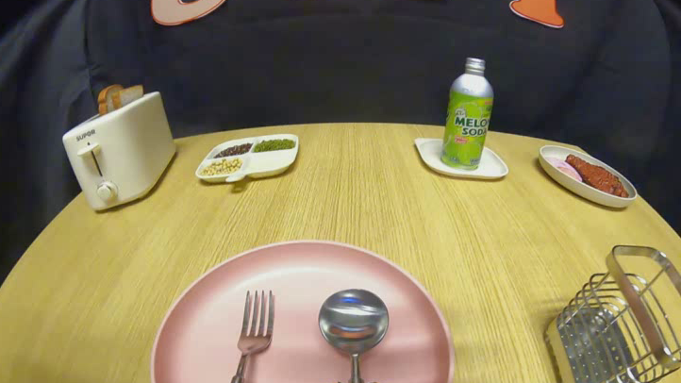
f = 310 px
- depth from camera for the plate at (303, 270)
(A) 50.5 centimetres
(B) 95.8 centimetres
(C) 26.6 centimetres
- C
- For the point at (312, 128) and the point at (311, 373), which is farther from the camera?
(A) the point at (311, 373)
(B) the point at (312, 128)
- B
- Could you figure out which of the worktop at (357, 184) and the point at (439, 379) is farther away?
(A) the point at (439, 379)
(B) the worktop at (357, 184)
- B
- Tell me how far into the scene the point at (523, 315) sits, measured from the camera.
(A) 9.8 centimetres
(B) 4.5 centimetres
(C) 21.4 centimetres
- C
